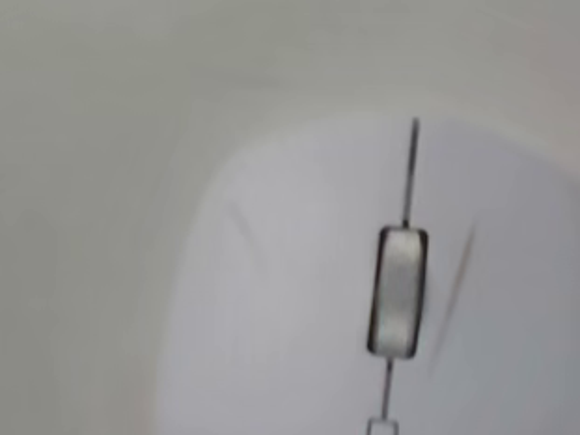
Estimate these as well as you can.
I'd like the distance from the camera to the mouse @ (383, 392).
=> 14.9 centimeters from the camera.
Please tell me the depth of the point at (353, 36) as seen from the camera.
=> Looks like 16.3 centimeters.
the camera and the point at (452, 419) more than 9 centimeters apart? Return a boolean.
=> true
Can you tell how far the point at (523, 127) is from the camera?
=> 16.5 centimeters, roughly.
